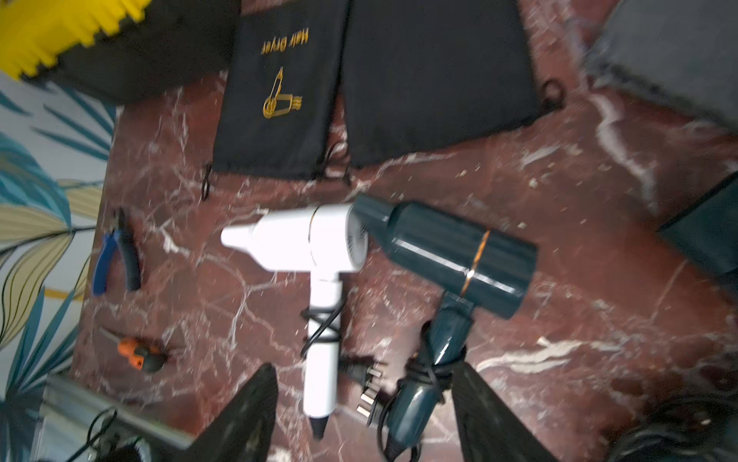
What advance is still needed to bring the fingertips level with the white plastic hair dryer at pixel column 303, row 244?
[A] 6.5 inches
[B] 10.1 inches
A
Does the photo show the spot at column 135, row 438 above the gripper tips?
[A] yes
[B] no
B
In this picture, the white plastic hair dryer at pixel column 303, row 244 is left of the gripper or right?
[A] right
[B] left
B
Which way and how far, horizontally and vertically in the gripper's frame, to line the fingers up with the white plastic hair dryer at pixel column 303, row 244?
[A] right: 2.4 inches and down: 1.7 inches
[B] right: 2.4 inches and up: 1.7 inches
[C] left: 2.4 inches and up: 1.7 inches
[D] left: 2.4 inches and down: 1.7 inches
D
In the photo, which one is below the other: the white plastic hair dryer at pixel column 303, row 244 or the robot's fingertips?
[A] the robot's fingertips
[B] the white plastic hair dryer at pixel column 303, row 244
A
